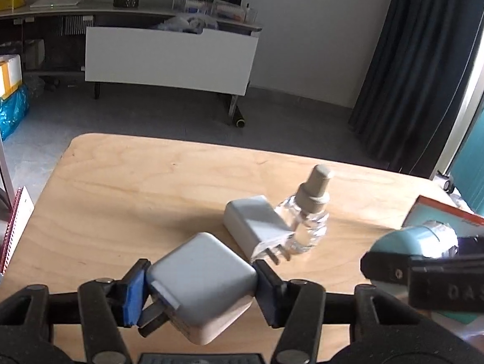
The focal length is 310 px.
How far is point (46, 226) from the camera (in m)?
0.241
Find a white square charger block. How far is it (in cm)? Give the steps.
Pixel: (204, 286)
Opposite edges: (172, 251), (234, 320)
Apparent span = sqrt((234 - 172)^2 + (320 - 251)^2) = 93 px
Physical span: about 4.1 cm
Depth = focal length * physical span / apparent span = 310 * 4.1 / 93 = 13.7 cm
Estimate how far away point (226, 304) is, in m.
0.120
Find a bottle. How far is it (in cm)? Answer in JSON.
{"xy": [302, 211], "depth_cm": 24.4}
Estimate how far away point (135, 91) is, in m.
1.419
